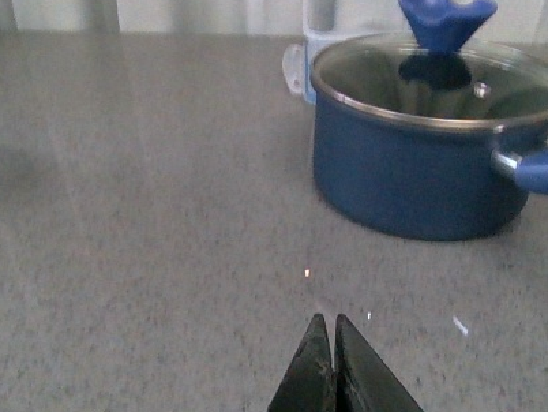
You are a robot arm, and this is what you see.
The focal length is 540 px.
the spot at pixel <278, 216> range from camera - 39 centimetres
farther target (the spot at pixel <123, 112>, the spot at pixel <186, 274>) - The spot at pixel <123, 112>
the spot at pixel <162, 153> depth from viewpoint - 47 centimetres
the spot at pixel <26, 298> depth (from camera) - 31 centimetres
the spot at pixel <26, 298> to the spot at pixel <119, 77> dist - 37 centimetres
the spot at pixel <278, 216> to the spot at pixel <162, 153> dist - 14 centimetres
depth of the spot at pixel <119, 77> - 62 centimetres
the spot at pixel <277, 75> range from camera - 62 centimetres
